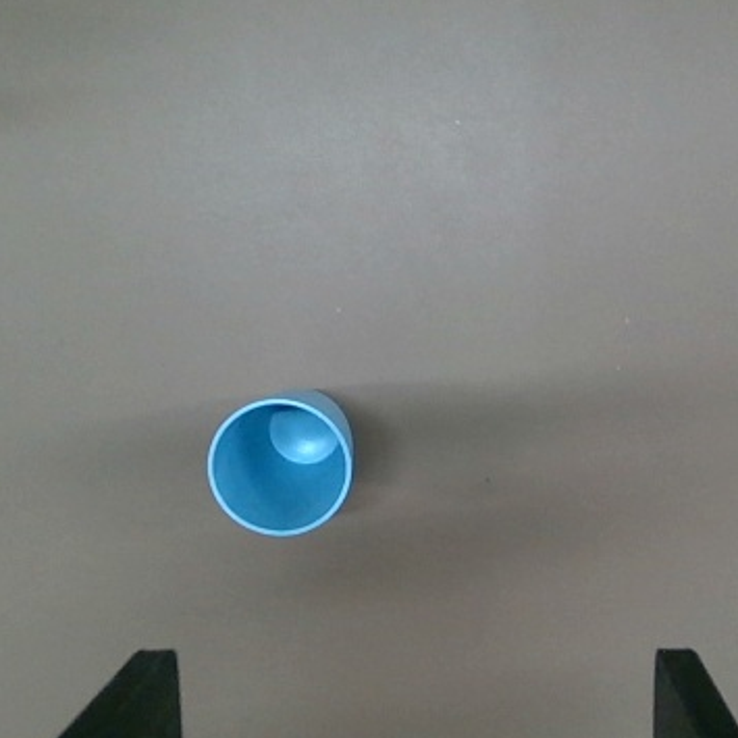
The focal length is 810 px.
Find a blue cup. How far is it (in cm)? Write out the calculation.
Position in the image: (281, 456)
Opposite edges: (208, 463), (352, 463)
Apparent span = 352 - 208 = 144 px
Actual span ≈ 9.2 cm
Distance = focal length * actual span / apparent span = 810 * 9.2 / 144 = 51.7 cm
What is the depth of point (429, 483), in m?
0.56
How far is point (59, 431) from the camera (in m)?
0.54
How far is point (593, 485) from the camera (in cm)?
57.0
